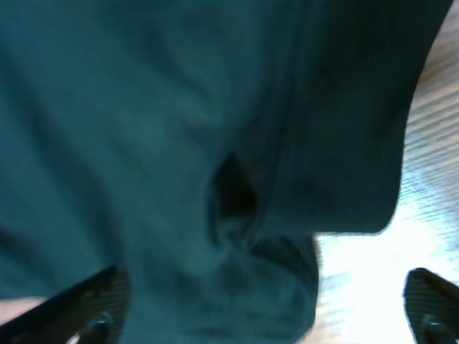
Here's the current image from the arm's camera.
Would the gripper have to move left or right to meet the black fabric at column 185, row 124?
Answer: left
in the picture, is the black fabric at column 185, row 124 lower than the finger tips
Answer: Nope
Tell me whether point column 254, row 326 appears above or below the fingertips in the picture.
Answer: Below
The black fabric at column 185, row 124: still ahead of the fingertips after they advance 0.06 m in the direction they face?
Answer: Yep
